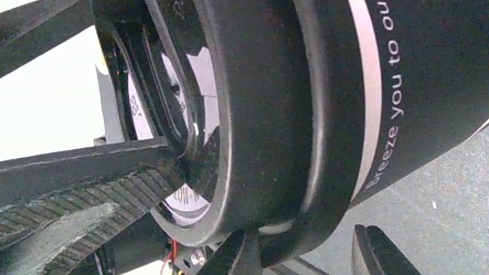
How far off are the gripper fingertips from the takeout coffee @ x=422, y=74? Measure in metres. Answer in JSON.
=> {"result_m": 0.045}
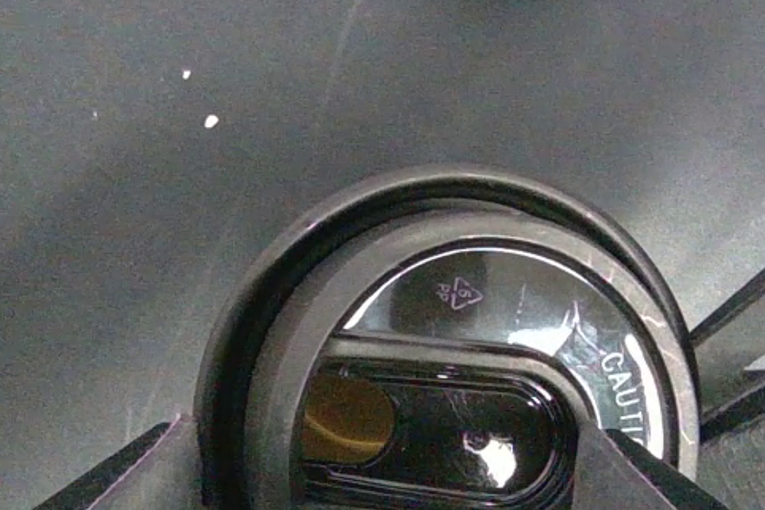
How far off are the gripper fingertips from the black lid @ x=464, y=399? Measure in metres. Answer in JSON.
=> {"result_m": 0.015}
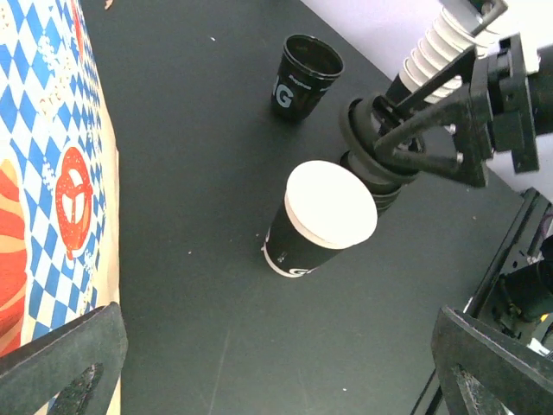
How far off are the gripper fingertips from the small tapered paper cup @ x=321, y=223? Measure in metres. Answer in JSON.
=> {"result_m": 0.191}
